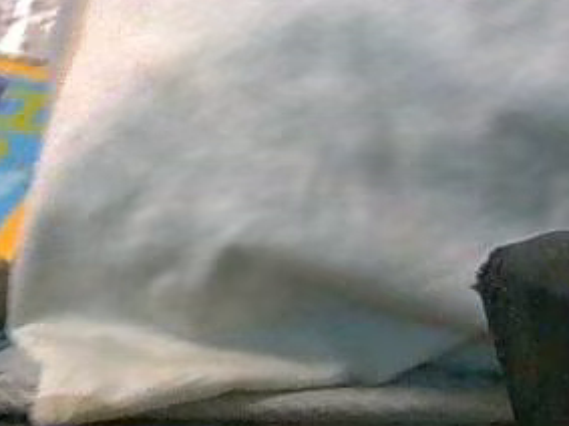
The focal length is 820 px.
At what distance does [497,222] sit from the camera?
0.189 metres

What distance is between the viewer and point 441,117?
0.611ft

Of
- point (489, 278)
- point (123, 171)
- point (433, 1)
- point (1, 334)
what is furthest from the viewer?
point (1, 334)

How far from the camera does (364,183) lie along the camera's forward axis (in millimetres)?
192

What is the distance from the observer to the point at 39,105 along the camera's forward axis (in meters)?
0.342

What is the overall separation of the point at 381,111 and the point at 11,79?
0.750 feet

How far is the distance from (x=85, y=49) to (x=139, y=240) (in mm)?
54

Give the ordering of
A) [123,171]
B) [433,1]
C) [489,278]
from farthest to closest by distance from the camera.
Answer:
1. [123,171]
2. [433,1]
3. [489,278]

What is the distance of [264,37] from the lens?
7.63 inches

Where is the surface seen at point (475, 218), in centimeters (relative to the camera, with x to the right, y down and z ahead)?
(4.1, 0.1, 18.9)

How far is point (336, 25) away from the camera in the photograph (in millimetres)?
190

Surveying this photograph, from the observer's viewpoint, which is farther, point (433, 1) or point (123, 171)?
point (123, 171)

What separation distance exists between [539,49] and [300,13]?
0.168 ft

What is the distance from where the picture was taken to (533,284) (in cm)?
9.4

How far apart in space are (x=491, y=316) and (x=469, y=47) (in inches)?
3.54

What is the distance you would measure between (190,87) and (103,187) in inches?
1.39

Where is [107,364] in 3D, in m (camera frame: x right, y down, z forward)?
(-0.045, 0.039, 0.206)

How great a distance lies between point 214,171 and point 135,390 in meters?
0.058

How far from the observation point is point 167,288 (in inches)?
8.27

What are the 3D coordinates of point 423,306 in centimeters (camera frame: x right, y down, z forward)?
(3.1, 2.2, 19.8)

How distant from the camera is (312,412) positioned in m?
0.215

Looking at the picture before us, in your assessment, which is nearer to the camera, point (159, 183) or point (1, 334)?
point (159, 183)
